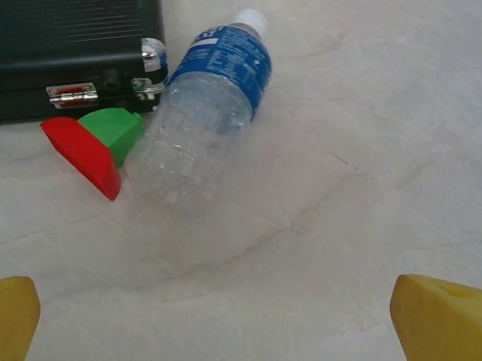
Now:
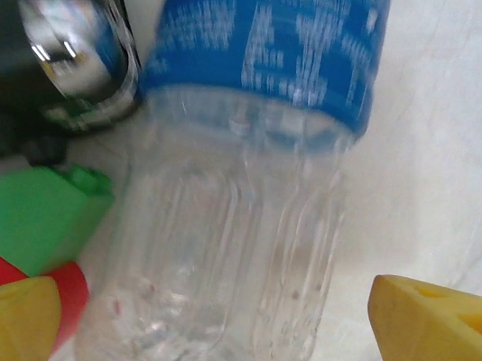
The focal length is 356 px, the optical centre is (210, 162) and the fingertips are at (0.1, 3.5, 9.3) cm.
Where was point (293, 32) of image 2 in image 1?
[226, 57]
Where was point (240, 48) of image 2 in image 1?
[208, 60]
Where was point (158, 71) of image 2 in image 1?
[179, 70]
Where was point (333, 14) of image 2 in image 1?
[240, 56]
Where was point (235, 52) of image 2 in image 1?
[206, 61]
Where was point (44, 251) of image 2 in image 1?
[116, 138]
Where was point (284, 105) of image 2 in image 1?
[220, 76]
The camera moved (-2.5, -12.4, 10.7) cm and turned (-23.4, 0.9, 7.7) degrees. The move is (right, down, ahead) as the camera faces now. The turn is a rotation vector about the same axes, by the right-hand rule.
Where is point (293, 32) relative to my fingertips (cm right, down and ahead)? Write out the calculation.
In image 1: (226, 57)
Lens distortion: small
Corrected for the turn = (226, 57) rotated by (23.4, -0.9, -7.7) degrees = (194, -136)
Parallax in y = -136 - 32 = -168 px
Pixels from centre = -136 - 162 = -298 px
Depth = (focal length * move down - pixels from centre * move ahead) / parallax = (356 * (-12.4) - (-298) * 10.7) / (-168) = (-4414.4 - (-3188.6)) / (-168) = -1225.8 / (-168) = 7.3 cm
Right of the camera = (x - centre x) * depth / focal length = (293 - 210) * 7.3 / 356 = 1.7 cm
Down from the camera = (y - centre y) * depth / focal length = (32 - 162) * 7.3 / 356 = -2.7 cm
From the fingertips = (right, down, depth) - fingertips = (1.7, -2.7, 7.3) - (0.1, 3.5, 9.3) = (1.6, -6.2, -2.0) cm
If I closed now, would that point be between the fingertips? no
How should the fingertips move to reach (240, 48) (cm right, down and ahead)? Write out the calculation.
In image 1: (208, 60)
Lens distortion: small
Corrected for the turn = (208, 60) rotated by (23.4, -0.9, -7.7) degrees = (173, -128)
Parallax in y = -128 - 48 = -176 px
Pixels from centre = -128 - 162 = -290 px
Depth = (focal length * move down - pixels from centre * move ahead) / parallax = (356 * (-12.4) - (-290) * 10.7) / (-176) = (-4414.4 - (-3103)) / (-176) = -1311.4 / (-176) = 7.5 cm
Right of the camera = (x - centre x) * depth / focal length = (240 - 210) * 7.5 / 356 = 0.6 cm
Down from the camera = (y - centre y) * depth / focal length = (48 - 162) * 7.5 / 356 = -2.4 cm
From the fingertips = (right, down, depth) - fingertips = (0.6, -2.4, 7.5) - (0.1, 3.5, 9.3) = (0.5, -5.9, -1.8) cm
If I closed now, would that point be between the fingertips? no
